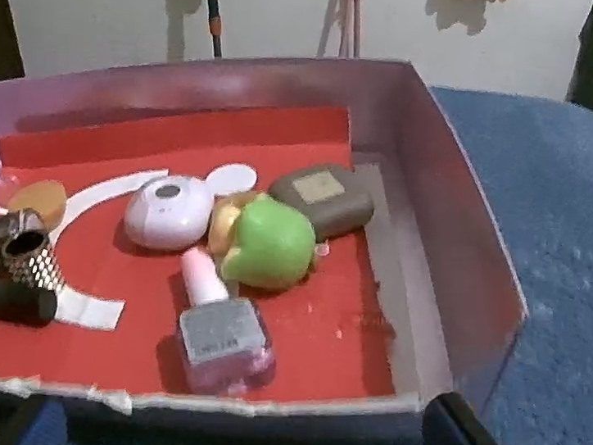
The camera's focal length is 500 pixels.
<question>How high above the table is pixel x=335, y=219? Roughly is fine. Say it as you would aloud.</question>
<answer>Seventeen millimetres.</answer>
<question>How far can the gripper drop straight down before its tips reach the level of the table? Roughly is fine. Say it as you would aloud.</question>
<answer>Fifty-two millimetres.</answer>
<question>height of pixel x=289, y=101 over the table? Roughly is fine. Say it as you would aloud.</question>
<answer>Thirty-seven millimetres.</answer>
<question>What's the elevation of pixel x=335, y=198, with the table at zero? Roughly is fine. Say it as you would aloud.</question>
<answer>Twenty-two millimetres.</answer>
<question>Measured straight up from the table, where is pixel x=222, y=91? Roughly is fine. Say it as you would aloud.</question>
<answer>Forty-five millimetres.</answer>
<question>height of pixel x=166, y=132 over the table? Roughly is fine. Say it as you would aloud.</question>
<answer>Twenty-one millimetres.</answer>
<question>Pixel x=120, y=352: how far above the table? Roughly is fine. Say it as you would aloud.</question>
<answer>Zero millimetres.</answer>
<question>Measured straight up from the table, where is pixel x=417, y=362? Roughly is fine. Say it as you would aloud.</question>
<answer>Zero millimetres.</answer>
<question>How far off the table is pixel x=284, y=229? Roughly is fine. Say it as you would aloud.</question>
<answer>Thirty-four millimetres.</answer>
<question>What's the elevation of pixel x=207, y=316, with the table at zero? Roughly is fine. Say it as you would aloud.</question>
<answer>Twenty-two millimetres.</answer>
